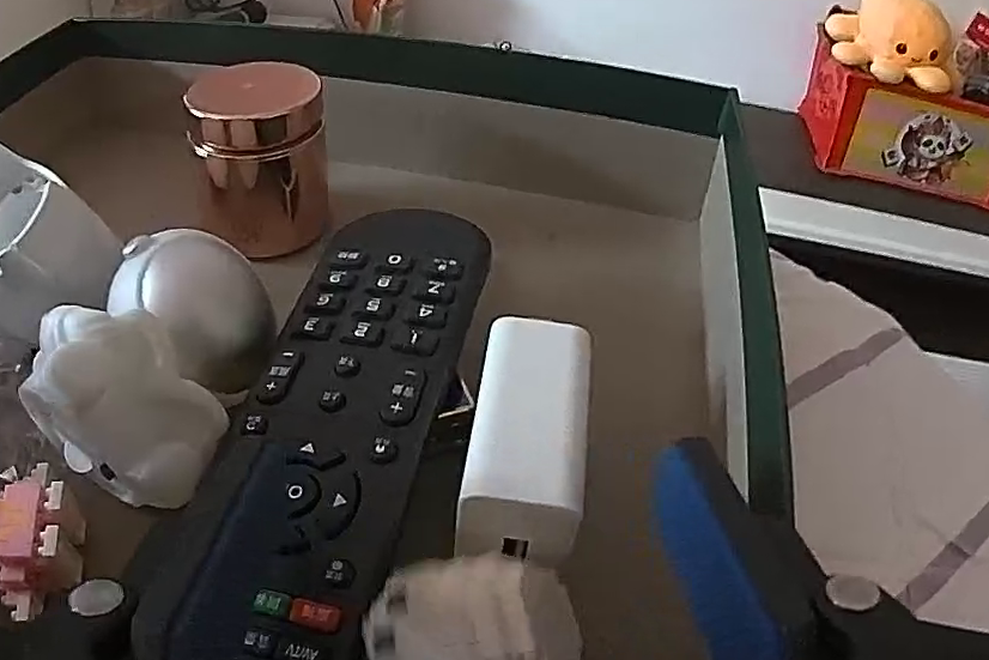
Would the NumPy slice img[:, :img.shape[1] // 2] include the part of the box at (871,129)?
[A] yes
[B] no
[B]
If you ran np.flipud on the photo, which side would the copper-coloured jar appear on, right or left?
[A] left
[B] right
[A]
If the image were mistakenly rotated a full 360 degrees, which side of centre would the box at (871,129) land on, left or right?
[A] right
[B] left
[A]
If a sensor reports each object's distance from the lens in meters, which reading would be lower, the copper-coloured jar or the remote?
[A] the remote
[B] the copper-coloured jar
[A]
